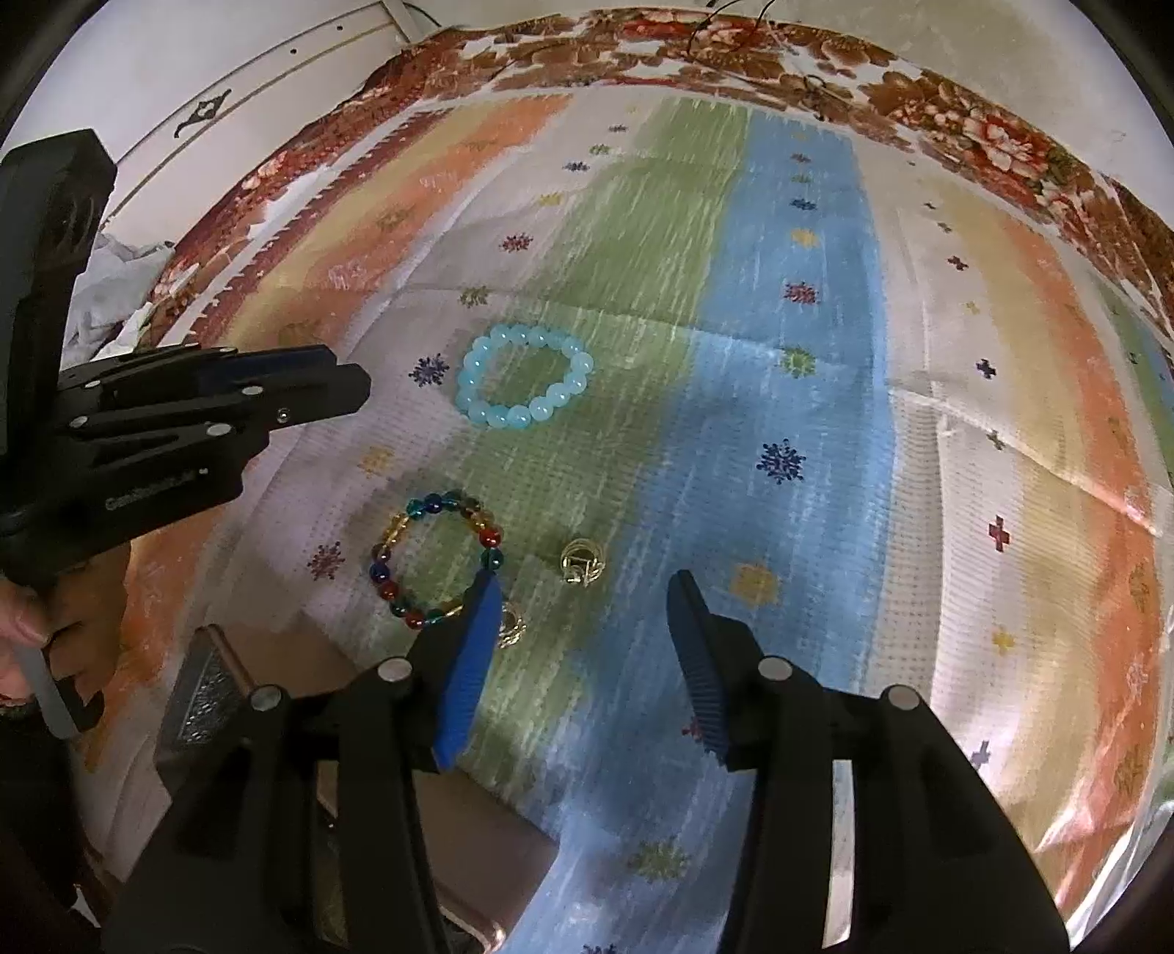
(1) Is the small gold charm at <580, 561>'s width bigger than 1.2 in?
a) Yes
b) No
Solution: b
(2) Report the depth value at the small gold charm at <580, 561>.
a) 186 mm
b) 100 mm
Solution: a
